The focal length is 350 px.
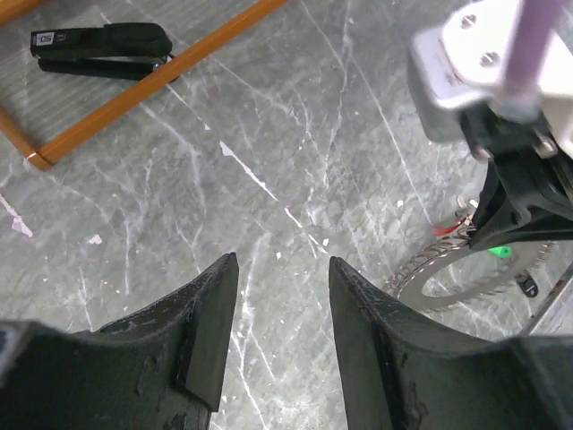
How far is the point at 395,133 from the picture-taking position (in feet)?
1.535

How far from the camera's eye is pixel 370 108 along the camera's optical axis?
0.469m

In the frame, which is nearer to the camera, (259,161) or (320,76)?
(259,161)

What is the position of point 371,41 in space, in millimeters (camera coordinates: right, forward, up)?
(120, 491, 248)

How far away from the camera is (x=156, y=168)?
1.342ft

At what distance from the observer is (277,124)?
444 mm

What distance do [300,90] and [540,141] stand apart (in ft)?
1.183

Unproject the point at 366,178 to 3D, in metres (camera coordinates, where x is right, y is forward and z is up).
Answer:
(0.103, 0.449, 0.050)

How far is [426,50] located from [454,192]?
1.240ft

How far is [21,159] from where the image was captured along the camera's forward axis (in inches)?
15.25

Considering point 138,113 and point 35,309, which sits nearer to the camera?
point 35,309

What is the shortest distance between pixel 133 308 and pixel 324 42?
0.415m

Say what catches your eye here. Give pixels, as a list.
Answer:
- ring (465,278)

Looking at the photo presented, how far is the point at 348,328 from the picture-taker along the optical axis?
102 millimetres

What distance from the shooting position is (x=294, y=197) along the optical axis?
429 mm

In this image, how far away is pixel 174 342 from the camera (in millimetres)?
70

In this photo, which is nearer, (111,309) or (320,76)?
(111,309)

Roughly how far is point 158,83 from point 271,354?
1.110 feet
